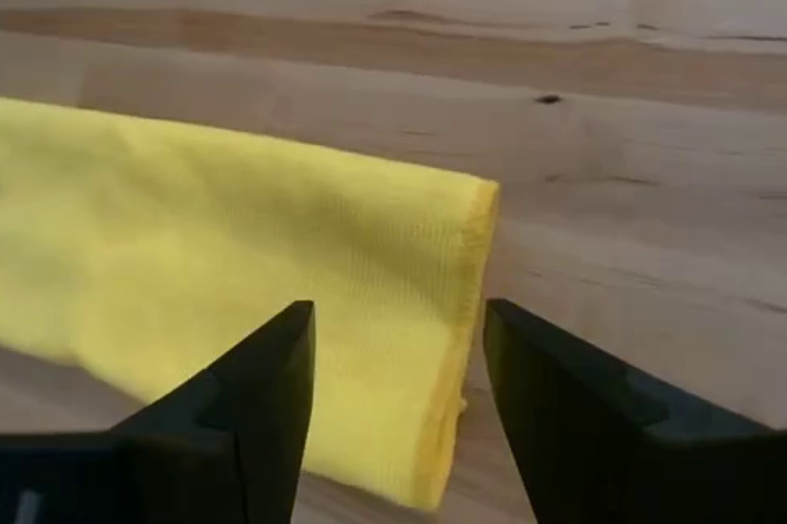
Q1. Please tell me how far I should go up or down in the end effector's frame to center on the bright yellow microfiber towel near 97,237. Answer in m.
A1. Down by 0.021 m

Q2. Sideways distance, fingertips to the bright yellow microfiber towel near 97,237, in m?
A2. Left by 0.114 m

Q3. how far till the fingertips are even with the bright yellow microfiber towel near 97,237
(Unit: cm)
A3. Roughly 10.2 cm

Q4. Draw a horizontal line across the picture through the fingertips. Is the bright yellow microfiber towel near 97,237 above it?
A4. Yes

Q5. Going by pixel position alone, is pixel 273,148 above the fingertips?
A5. Yes

